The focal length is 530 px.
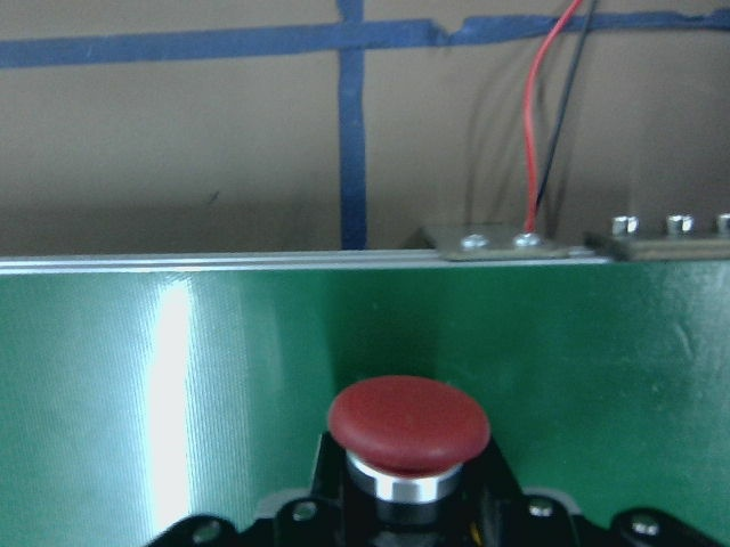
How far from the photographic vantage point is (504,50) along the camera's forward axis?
197mm

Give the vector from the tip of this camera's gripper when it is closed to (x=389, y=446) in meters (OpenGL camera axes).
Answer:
(-0.007, 0.017, 0.034)

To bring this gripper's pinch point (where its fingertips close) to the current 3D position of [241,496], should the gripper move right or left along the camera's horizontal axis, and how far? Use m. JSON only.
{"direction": "left", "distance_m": 0.050}

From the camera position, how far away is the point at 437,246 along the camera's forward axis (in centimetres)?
16.8

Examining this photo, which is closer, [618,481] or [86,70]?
[618,481]

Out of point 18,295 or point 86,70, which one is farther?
point 86,70

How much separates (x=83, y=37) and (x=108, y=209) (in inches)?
2.60

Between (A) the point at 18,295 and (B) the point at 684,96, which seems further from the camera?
(B) the point at 684,96

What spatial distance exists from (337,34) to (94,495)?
0.177 metres

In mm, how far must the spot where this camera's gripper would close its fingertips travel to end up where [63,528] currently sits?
110

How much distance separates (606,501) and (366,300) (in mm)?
94

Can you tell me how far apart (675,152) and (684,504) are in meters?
0.126

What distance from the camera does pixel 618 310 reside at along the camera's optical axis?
0.144m

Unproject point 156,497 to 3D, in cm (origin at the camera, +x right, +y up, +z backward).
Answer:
(-6.4, -6.9, -16.2)

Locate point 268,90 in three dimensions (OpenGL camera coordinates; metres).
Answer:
(-0.038, 0.070, -0.203)

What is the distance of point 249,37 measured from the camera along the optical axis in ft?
0.656

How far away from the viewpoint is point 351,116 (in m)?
0.204

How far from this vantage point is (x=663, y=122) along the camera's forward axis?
0.656 ft

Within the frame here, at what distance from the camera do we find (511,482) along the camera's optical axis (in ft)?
0.411

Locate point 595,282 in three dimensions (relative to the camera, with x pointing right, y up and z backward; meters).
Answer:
(0.061, -0.002, -0.141)

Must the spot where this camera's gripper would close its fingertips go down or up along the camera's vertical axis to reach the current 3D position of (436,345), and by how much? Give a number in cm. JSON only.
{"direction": "up", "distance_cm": 3.7}

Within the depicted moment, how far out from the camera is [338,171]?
0.208 meters

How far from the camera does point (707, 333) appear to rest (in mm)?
143

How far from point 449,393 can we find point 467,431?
0.014m

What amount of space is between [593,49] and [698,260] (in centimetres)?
9.8
